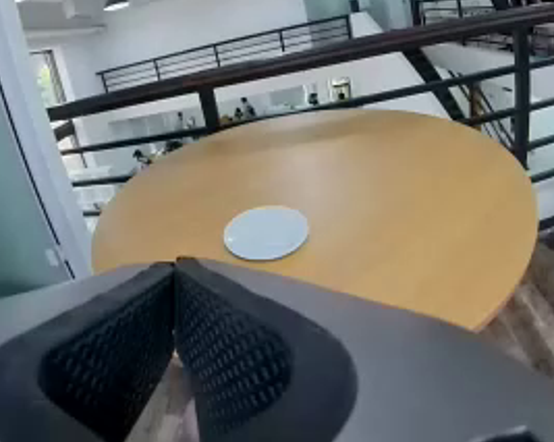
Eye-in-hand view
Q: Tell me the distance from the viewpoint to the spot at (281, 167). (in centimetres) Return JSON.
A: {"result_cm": 82.5}
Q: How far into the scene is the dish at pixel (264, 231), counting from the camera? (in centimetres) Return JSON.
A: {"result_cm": 59.7}
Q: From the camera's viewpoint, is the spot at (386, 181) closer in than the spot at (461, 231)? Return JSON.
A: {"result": false}
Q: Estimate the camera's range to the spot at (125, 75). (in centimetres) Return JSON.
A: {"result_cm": 551.6}
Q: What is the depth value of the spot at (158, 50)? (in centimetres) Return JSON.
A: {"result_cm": 535.9}
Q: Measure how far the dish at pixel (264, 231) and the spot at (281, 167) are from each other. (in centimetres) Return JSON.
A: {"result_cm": 27.8}
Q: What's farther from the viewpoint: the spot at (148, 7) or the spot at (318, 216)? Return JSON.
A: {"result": "spot at (148, 7)"}
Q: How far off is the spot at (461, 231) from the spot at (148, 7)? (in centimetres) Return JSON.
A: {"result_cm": 660.8}
